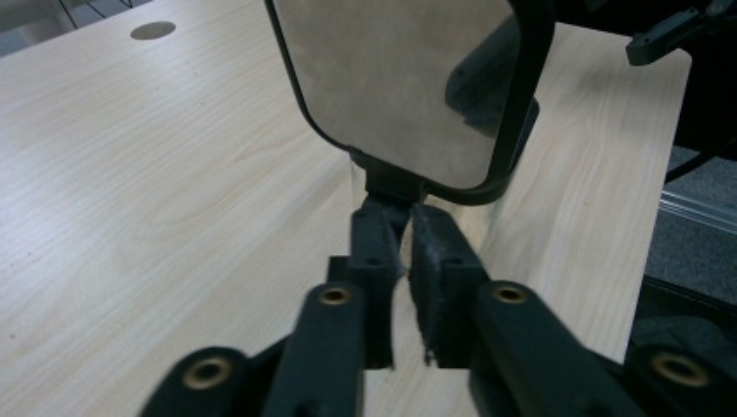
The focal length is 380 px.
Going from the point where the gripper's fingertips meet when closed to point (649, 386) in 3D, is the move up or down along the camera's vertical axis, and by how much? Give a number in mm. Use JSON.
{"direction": "down", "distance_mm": 19}

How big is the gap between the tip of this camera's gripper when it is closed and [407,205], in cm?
2.3

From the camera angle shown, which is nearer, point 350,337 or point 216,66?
point 350,337

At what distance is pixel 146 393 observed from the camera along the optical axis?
0.170 metres

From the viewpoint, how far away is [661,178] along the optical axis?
9.93 inches

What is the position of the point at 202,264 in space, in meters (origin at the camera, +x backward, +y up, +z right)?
(-0.214, -0.032, -0.095)

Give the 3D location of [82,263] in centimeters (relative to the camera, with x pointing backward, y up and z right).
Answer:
(-21.6, -3.2, -16.5)

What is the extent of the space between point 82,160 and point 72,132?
0.042 m

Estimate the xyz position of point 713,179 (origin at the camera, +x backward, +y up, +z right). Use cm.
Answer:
(-106.5, 8.2, 98.1)

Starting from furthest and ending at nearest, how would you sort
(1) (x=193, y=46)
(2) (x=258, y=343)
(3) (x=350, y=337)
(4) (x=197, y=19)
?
(4) (x=197, y=19) > (1) (x=193, y=46) > (2) (x=258, y=343) > (3) (x=350, y=337)

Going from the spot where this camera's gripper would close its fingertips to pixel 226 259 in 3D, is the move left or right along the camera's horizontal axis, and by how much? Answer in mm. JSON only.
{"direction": "left", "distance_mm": 91}

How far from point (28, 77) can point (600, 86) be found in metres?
0.526

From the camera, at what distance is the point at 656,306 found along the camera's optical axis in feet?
1.000

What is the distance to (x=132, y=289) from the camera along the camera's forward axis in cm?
20.5

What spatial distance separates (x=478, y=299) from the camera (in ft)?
0.235

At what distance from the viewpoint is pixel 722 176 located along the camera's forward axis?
1071 mm

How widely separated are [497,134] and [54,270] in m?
0.247

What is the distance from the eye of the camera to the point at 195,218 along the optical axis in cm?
23.7

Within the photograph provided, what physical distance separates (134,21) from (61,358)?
0.406 m

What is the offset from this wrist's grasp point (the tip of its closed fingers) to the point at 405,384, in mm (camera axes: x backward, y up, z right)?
(-57, -72, 7)

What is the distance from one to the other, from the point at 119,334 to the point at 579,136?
1.056 ft

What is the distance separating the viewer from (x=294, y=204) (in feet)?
0.798

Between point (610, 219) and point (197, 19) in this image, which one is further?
point (197, 19)

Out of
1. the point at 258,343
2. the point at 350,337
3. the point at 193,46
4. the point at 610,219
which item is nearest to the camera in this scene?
the point at 350,337

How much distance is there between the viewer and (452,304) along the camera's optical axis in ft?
0.257

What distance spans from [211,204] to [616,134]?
29.6cm

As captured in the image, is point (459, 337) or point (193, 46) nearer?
point (459, 337)
